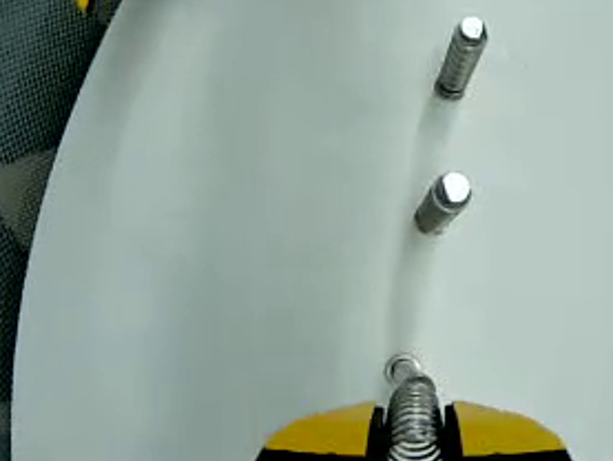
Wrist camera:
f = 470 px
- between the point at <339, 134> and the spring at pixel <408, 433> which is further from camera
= point at <339, 134>
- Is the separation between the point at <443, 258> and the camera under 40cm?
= Yes
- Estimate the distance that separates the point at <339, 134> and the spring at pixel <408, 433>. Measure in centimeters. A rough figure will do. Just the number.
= 17
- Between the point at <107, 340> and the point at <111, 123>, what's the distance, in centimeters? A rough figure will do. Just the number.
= 12
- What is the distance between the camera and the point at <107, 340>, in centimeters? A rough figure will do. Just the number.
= 23
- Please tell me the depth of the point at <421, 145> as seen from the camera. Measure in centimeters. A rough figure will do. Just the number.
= 23
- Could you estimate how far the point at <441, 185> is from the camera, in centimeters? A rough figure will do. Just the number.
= 17
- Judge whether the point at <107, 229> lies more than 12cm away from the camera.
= Yes
